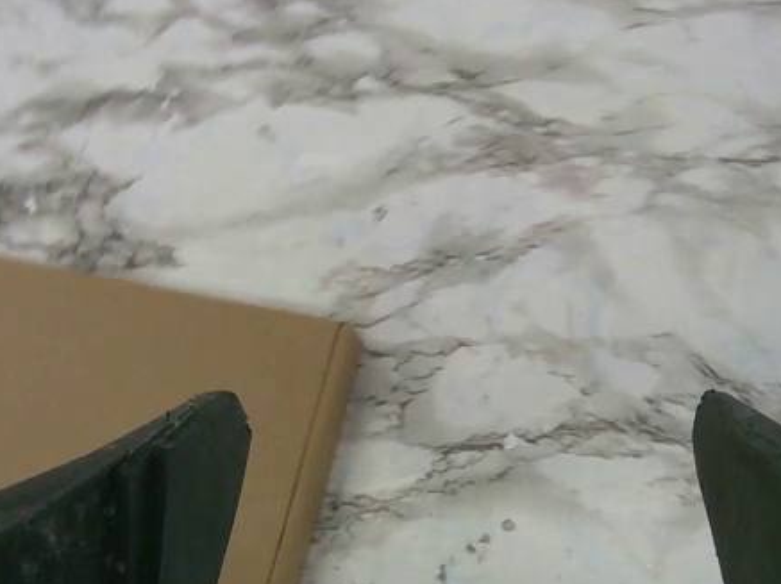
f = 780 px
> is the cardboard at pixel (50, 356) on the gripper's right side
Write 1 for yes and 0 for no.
0
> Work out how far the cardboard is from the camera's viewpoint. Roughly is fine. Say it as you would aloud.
Three hundred forty-two millimetres.
